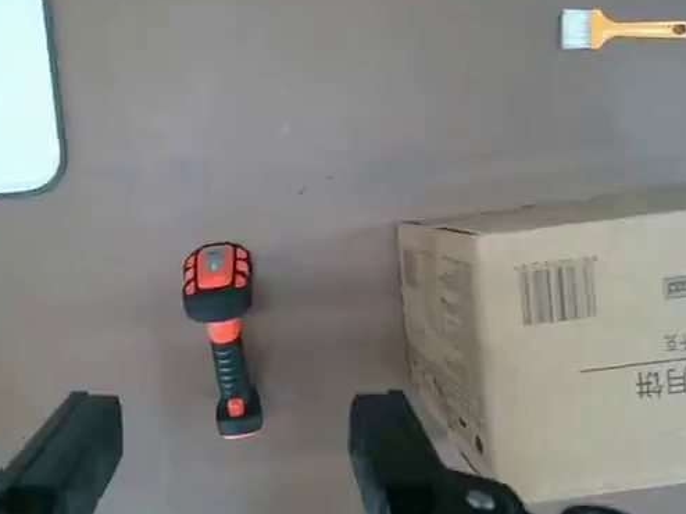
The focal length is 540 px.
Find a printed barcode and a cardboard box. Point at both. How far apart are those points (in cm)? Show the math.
Printed barcode: pixel (556, 292), depth ~ 37.8 cm
Cardboard box: pixel (574, 324), depth ~ 37.9 cm
Gap across the image ~ 2.7 cm
Depth gap = 37.9 - 37.8 = 0.1 cm
Total distance = sqrt(gap across the image**2 + depth gap**2) = sqrt(2.7**2 + 0.1**2) = 2.7 cm
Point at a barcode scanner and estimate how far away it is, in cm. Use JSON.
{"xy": [220, 334], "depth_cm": 53.9}
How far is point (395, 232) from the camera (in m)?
0.608
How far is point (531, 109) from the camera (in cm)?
60.3
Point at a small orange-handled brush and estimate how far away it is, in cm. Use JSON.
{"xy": [618, 29], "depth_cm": 59.9}
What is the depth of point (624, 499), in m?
0.636
